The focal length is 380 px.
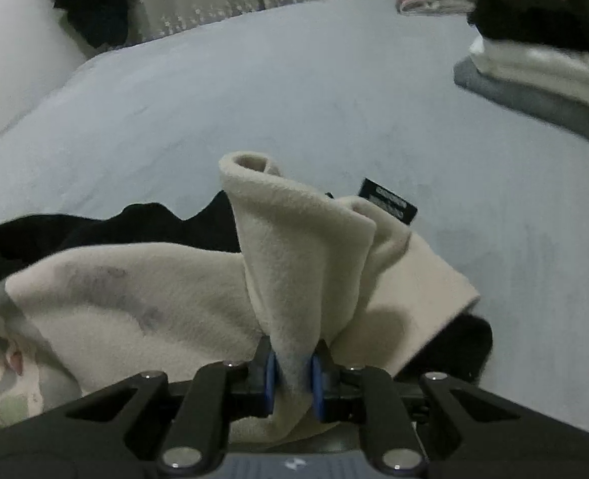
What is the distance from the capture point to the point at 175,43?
1.136 meters

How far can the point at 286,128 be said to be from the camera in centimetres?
36.7

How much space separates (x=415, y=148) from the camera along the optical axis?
0.292 metres

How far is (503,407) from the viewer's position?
2.66 inches

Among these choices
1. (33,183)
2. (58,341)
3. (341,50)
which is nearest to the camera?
(58,341)

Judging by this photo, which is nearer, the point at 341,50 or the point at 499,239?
the point at 499,239

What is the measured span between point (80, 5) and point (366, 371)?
103.37 inches

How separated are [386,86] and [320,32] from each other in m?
0.406

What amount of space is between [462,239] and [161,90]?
0.625 meters

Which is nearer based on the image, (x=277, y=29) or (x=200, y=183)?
(x=200, y=183)

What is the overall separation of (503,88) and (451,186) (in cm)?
16.6

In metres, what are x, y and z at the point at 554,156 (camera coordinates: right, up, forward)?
(0.211, 0.070, 0.247)

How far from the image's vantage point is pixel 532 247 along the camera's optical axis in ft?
0.620

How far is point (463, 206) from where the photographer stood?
228 millimetres

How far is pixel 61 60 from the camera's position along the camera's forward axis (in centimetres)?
189.8

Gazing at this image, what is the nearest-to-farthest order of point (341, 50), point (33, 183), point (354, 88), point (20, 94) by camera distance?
point (354, 88) → point (33, 183) → point (341, 50) → point (20, 94)

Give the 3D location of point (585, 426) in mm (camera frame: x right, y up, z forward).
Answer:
(125, -77, 109)

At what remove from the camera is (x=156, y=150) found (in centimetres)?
41.2

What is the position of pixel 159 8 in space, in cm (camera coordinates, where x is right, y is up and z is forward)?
(-88.7, 155.2, 203.9)

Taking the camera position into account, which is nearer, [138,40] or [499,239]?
[499,239]

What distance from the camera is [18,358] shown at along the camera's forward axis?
5.65 inches

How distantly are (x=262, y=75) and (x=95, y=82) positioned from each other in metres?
0.820

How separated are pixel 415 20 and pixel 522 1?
481 millimetres
